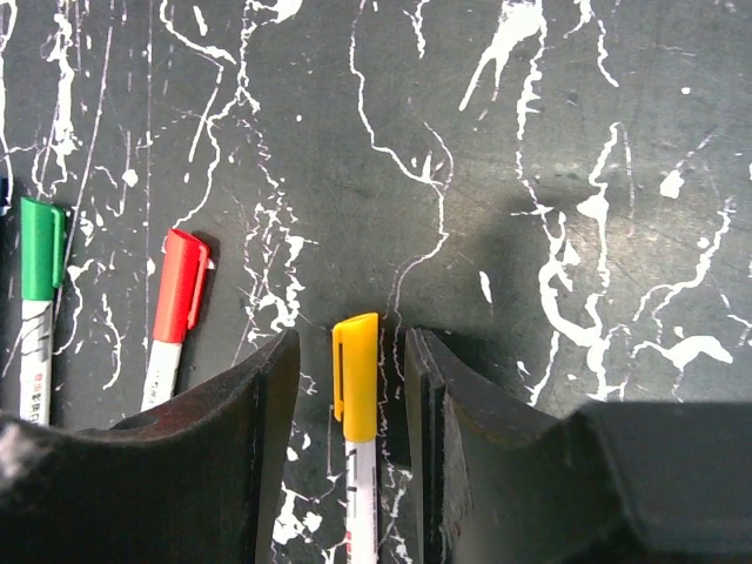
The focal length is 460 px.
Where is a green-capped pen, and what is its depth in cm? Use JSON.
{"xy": [42, 220], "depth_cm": 18.4}
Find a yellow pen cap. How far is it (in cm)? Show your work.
Position in the image: (356, 334)
Edge pixels: (355, 317), (355, 441)
Apparent span = 441 − 317 = 124 px
Actual span ≈ 4.1 cm
Distance from the camera = focal length × actual span / apparent span = 460 × 4.1 / 124 = 15.2 cm
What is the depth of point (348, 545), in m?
0.162
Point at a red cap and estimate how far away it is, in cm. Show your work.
Position in the image: (186, 253)
Edge pixels: (175, 342), (189, 233)
Apparent span = √((189 − 175)² + (342 − 233)²) = 110 px
Actual span ≈ 4.1 cm
Distance from the camera = focal length × actual span / apparent span = 460 × 4.1 / 110 = 17.1 cm
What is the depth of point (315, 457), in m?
0.167
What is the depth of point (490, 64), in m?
0.141
